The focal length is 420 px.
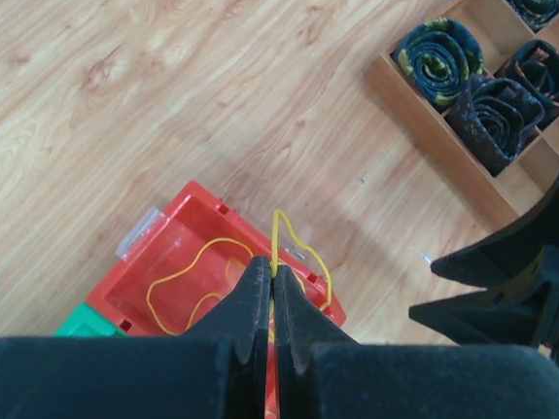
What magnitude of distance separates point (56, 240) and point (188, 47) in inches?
9.10

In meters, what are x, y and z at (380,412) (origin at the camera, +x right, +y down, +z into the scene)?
(0.008, 0.015, 0.031)

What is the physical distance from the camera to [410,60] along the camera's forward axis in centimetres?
42.5

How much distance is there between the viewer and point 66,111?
1.302 ft

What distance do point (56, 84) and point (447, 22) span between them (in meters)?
0.393

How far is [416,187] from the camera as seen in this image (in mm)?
455

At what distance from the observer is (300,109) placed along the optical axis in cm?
44.7

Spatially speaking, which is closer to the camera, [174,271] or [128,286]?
[128,286]

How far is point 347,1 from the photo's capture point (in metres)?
0.487

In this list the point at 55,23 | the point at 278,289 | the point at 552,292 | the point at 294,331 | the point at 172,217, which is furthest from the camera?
the point at 55,23

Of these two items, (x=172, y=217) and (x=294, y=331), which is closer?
(x=294, y=331)

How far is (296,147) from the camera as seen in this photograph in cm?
43.7

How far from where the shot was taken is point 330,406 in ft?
0.104

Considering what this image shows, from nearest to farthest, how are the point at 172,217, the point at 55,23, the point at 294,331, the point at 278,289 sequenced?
the point at 294,331 < the point at 278,289 < the point at 172,217 < the point at 55,23

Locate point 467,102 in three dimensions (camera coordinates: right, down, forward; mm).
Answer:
(178, -102, 402)

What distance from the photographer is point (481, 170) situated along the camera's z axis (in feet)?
1.382

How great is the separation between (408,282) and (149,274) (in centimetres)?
25.7

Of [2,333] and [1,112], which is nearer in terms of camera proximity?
[2,333]

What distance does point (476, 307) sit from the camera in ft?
0.819

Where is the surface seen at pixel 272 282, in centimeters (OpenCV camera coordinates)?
(-0.2, 2.1, 12.0)

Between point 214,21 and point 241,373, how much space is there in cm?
46.3

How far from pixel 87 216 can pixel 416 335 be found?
1.114 ft

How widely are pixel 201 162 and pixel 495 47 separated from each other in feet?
1.240
